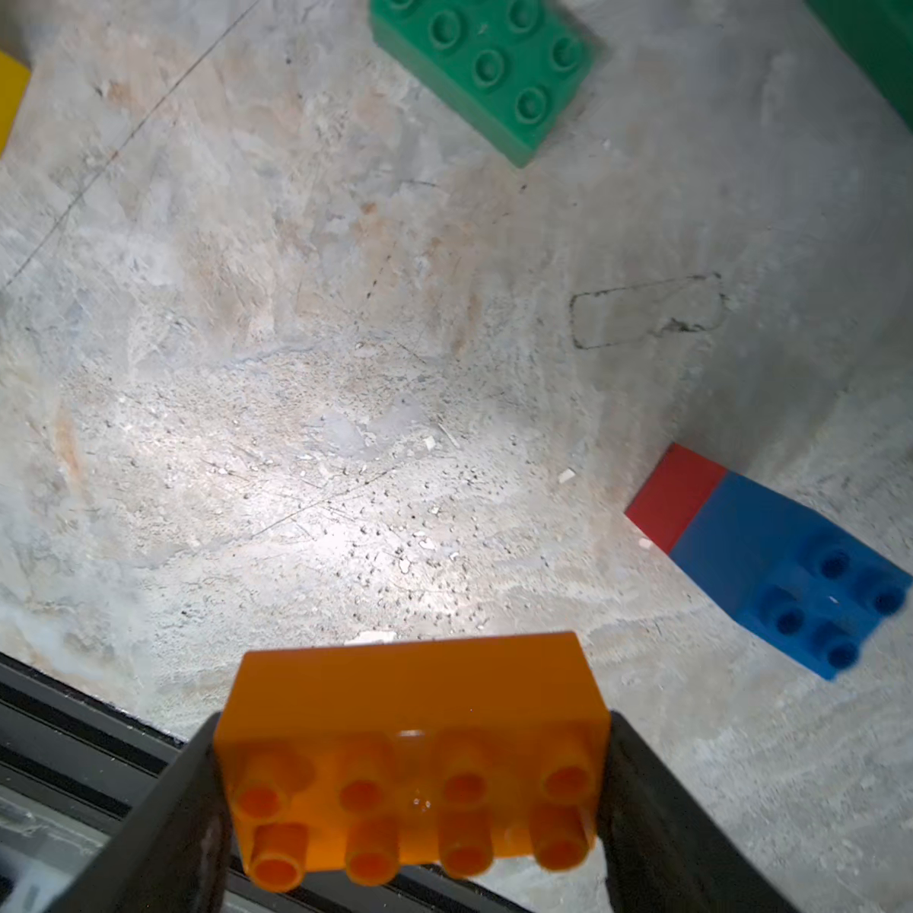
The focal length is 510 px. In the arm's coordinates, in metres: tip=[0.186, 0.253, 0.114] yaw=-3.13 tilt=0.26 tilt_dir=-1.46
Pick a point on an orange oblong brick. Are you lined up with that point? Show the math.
Orange oblong brick: pixel (407, 695)
Going straight down, the gripper lands at: (411, 743)
Error right in the picture: about -0.001 m
Error up in the picture: about 0.014 m
Picture right, in the arm's axes = (cos(yaw), sin(yaw)) = (cos(-3.13), sin(-3.13)) = (-1.000, -0.012)
Picture up, in the arm's axes = (-sin(yaw), cos(yaw)) = (0.012, -1.000)
Move = error right * picture right + error up * picture up = -0.001 * (-1.000, -0.012) + 0.014 * (0.012, -1.000) = (0.001, -0.014) m
Target = tip + move = (0.186, 0.253) + (0.001, -0.014) = (0.187, 0.239) m
Length of the move = sqrt(0.001^2 + (-0.014)^2) = 0.014 m
Lined up (within 0.02 m)? 0.014 < 0.02, so yes
